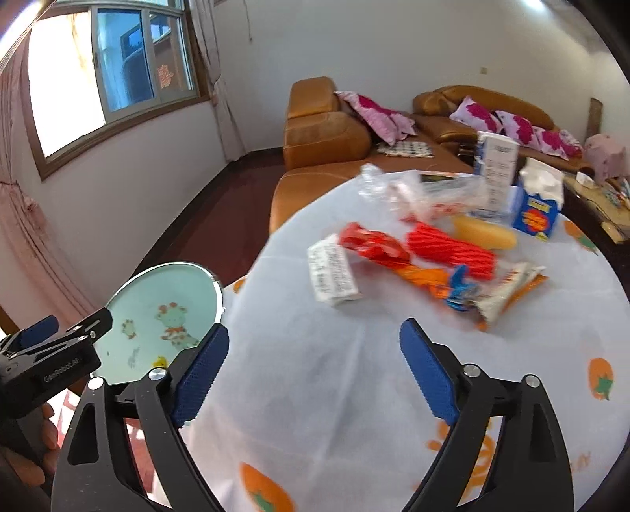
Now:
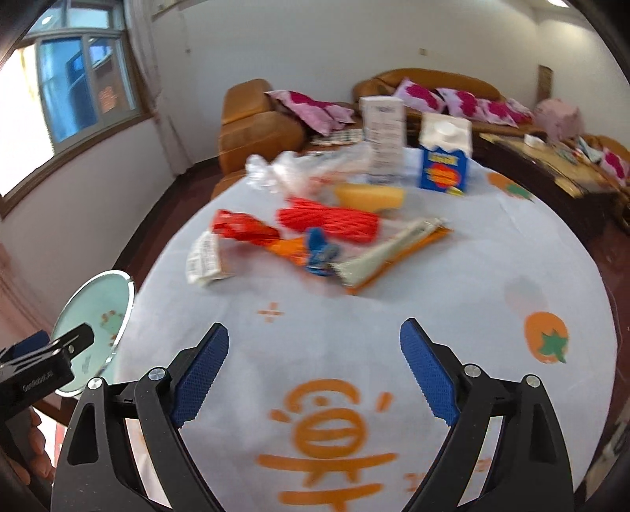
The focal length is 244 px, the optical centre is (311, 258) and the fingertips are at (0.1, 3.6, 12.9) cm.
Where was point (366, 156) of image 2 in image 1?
[485, 193]
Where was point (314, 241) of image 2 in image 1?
[457, 276]
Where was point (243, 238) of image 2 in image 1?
[377, 258]
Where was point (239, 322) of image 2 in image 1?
[380, 350]
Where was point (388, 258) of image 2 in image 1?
[509, 300]
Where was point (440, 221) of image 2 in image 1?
[540, 268]
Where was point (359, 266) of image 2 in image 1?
[495, 307]
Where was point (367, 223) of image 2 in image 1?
[489, 262]
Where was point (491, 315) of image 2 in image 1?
[571, 357]
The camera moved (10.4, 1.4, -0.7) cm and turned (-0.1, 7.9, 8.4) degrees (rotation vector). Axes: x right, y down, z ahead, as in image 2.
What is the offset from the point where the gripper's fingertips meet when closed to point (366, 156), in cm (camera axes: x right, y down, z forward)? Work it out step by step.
In image 1: (485, 193)
Lens distortion: too large to triangulate
Depth ≈ 27.8 cm
Right of the camera ≈ 6.8 cm
Down from the camera ≈ -12.6 cm
From the fingertips = (right, down, depth) − fingertips = (6.8, -12.6, 27.8) − (0.1, 3.6, 12.9) = (6.7, -16.2, 14.9) cm
Is that point where the fingertips would close? no
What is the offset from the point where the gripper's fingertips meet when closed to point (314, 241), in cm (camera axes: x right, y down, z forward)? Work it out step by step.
In image 1: (457, 276)
Lens distortion: too large to triangulate
Depth ≈ 21.2 cm
Right of the camera = (x − centre x) × depth ÷ focal length = (314 − 311) × 21.2 ÷ 244 = 0.3 cm
Down from the camera = (y − centre y) × depth ÷ focal length = (241 − 258) × 21.2 ÷ 244 = -1.5 cm
From the fingertips = (right, down, depth) − fingertips = (0.3, -1.5, 21.2) − (0.1, 3.6, 12.9) = (0.2, -5.1, 8.3) cm
Is that point where the fingertips would close? no
